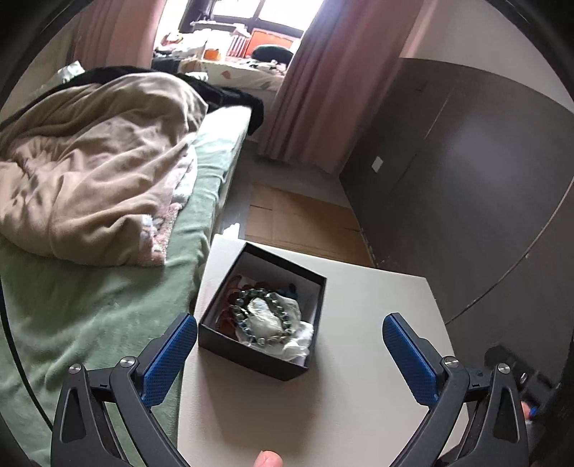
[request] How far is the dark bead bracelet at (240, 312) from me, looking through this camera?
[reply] approximately 21.3 centimetres
